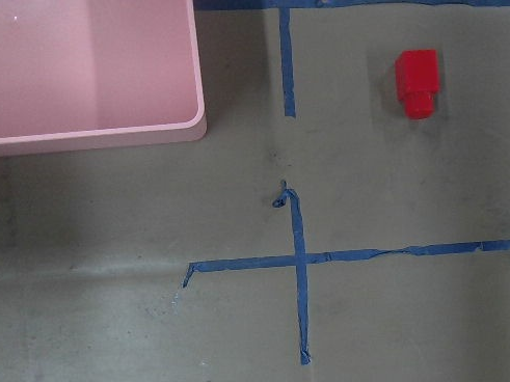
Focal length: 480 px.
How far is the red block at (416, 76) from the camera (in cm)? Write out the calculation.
True size: about 6.0 cm
Endpoints: (415, 50), (420, 119)
Apparent size = sqrt((420 - 415)^2 + (119 - 50)^2) = 69 px
Depth = focal length * true size / apparent size = 480 * 6.0 / 69 = 41.7 cm
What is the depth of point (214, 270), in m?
0.452
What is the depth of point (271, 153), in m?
0.453
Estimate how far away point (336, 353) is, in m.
0.470
